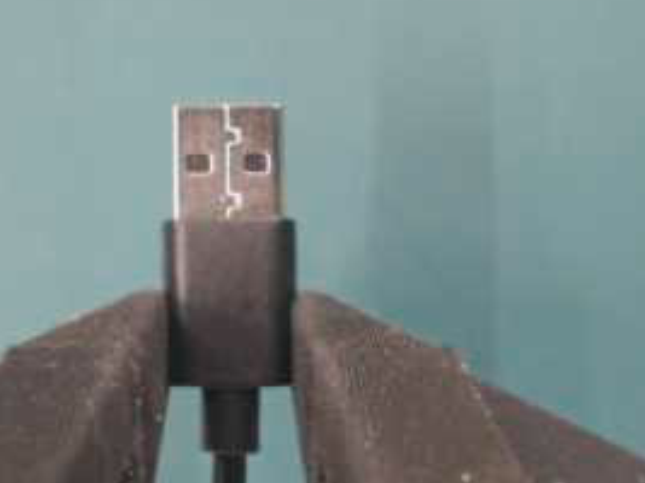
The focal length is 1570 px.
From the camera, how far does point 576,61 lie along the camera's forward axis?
0.211 m

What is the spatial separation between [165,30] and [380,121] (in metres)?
0.031

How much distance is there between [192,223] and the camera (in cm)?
16.5

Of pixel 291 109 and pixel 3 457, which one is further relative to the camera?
pixel 291 109

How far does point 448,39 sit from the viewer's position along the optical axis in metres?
0.210

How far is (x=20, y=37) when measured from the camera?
0.205 meters

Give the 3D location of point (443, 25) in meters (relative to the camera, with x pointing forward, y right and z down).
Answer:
(0.211, 0.016, -0.028)

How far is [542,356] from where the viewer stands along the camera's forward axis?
207 mm

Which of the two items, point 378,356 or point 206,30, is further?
point 206,30

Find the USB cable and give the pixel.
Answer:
(228, 225)

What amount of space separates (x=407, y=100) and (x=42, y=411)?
0.109m

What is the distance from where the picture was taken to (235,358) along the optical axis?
165 mm

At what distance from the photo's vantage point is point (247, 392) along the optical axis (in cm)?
16.8

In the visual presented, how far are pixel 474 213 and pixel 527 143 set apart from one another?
0.038 ft

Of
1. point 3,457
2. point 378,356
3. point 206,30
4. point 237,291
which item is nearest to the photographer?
point 3,457

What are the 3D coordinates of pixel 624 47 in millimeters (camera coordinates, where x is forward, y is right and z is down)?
(212, 40, -26)

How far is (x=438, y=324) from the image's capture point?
8.11 inches

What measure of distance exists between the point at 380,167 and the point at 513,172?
0.058ft
